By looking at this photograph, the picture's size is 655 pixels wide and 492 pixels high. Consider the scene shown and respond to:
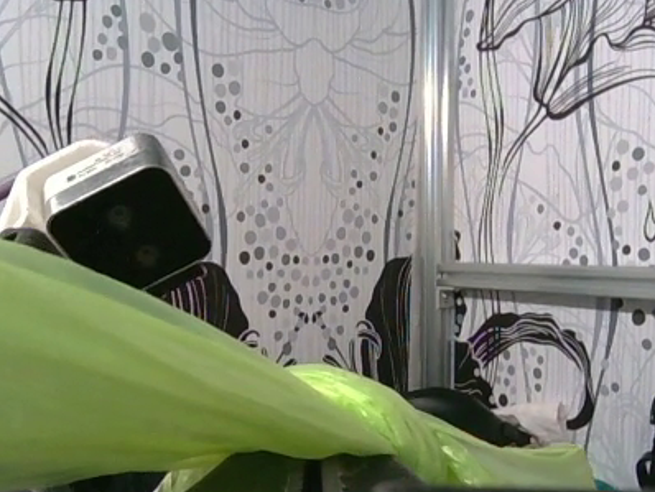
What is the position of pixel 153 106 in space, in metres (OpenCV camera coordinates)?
(-0.181, -0.144, 0.678)

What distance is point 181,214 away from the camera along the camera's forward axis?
211 millimetres

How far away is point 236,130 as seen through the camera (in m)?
0.73

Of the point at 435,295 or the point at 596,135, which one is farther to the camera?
the point at 435,295

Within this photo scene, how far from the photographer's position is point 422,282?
2.873 feet

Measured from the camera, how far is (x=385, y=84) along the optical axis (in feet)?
2.77

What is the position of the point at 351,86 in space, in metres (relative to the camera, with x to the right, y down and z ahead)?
(0.029, -0.195, 0.814)

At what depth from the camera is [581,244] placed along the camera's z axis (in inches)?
27.72

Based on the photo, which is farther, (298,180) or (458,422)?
(298,180)

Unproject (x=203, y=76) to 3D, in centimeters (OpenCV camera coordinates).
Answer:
(-13.4, -18.1, 70.6)

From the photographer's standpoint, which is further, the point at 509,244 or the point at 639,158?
the point at 509,244

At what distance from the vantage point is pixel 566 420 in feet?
2.35

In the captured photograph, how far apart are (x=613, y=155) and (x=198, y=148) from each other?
1.427ft

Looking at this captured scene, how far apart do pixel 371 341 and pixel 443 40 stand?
403 millimetres

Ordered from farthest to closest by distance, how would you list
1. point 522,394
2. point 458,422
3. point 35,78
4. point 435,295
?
point 435,295 > point 522,394 > point 458,422 > point 35,78

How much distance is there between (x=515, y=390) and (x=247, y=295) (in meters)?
0.35

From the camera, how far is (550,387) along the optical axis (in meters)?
0.73

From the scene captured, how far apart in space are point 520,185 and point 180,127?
0.40 m

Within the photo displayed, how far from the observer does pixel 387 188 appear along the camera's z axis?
85.1cm

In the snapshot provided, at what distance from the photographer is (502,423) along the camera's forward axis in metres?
0.70

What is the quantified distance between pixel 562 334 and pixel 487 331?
0.11m

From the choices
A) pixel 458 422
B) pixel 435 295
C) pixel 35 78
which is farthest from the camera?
pixel 435 295

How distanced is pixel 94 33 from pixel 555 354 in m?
0.60
